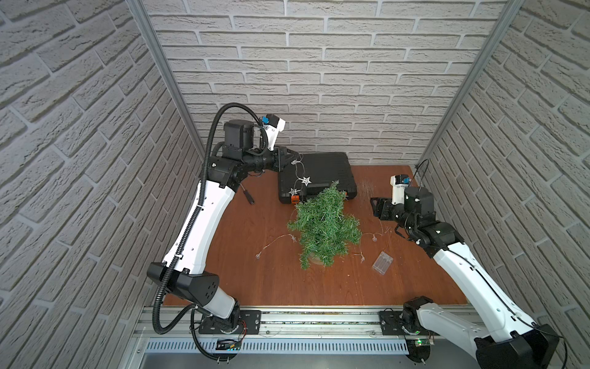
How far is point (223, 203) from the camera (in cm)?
46.9
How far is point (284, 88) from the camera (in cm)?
93.6
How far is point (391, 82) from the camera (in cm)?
91.6
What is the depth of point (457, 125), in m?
0.98
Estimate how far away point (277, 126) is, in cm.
58.8
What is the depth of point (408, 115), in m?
1.03
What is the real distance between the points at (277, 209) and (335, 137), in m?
0.47
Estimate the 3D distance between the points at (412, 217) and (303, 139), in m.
0.71
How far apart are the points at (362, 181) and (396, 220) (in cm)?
52.9
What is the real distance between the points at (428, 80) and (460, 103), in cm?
18.7
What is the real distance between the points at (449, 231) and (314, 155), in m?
0.79
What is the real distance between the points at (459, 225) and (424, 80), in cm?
63.0
